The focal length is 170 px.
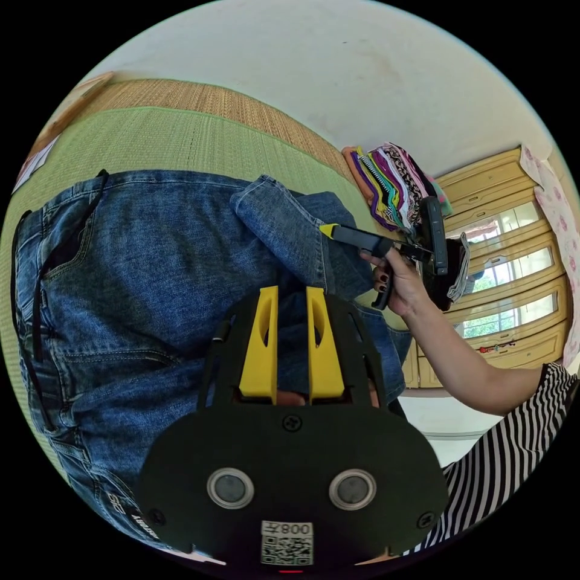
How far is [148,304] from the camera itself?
6.37 inches

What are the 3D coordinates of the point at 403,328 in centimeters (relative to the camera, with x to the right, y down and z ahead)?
(50.0, 15.2, 67.1)

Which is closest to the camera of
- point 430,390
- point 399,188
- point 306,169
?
point 306,169

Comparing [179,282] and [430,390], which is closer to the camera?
[179,282]

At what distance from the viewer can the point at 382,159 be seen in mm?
722

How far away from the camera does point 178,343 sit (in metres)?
0.18

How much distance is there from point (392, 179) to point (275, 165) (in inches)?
28.92

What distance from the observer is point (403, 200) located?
721 mm

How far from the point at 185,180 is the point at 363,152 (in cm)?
112.2

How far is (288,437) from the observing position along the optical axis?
0.04 meters

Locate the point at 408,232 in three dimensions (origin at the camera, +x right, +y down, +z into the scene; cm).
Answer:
(98.5, -53.6, 120.9)

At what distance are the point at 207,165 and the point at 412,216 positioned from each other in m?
1.07

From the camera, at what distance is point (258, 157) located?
0.37 m

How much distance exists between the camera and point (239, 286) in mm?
231

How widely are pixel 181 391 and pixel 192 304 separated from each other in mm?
104

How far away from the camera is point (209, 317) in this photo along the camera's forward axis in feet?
0.66

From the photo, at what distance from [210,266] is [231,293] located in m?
0.05

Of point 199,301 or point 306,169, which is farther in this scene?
point 306,169

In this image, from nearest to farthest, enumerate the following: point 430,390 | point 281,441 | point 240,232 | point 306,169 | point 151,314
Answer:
point 281,441 < point 151,314 < point 240,232 < point 306,169 < point 430,390

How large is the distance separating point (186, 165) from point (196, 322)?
31.0 cm

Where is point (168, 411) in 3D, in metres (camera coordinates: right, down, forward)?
(-0.134, 0.124, 0.126)

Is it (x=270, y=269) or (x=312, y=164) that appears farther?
(x=312, y=164)

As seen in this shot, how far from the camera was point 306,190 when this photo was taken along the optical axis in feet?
1.54
